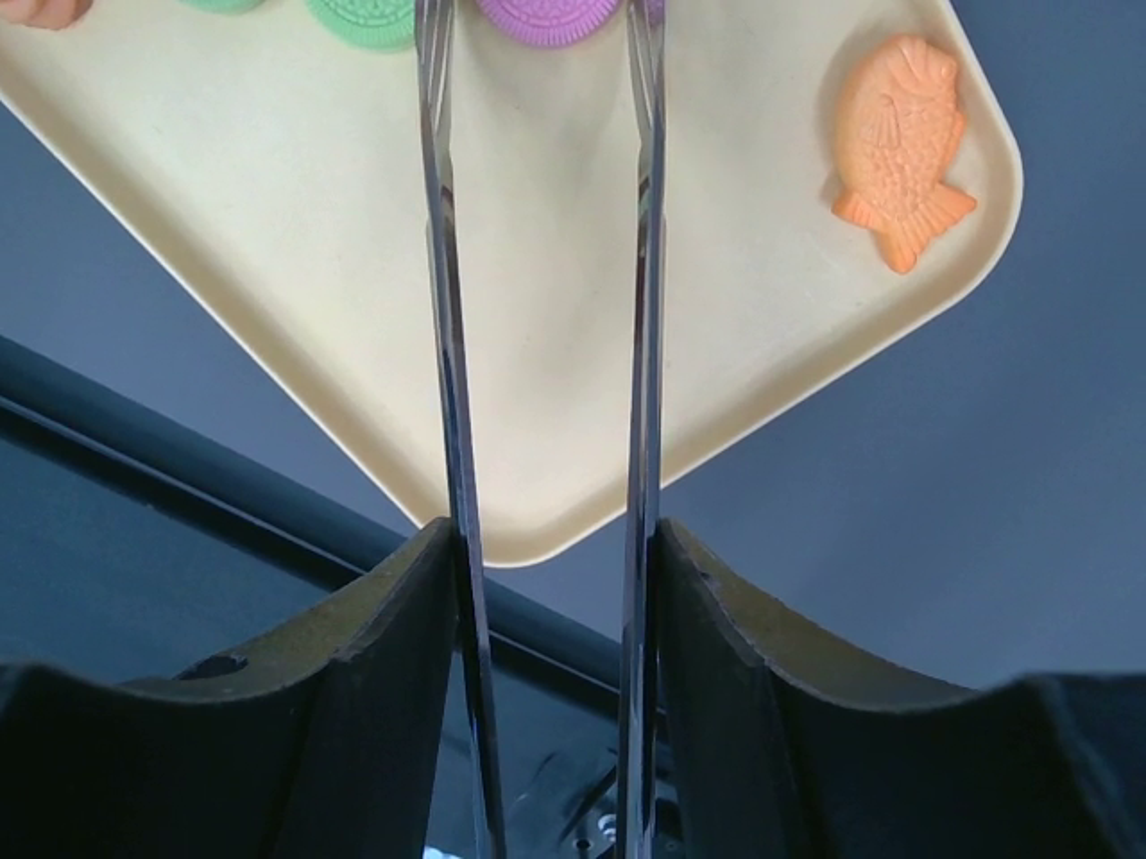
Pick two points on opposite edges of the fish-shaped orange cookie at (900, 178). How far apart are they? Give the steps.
True size: about 6.2 cm
Edges: (883, 45), (912, 267)
Size in pixels = sqrt((912 - 883)^2 + (267 - 45)^2) = 224 px
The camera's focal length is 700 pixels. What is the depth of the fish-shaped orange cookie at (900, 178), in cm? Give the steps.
Distance = focal length * true size / size in pixels = 700 * 6.2 / 224 = 19.4 cm
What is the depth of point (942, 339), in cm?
23.2
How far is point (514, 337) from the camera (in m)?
0.235
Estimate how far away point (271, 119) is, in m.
0.208
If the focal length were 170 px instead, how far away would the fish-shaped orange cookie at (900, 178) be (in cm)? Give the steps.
Distance = focal length * true size / size in pixels = 170 * 6.2 / 224 = 4.7 cm
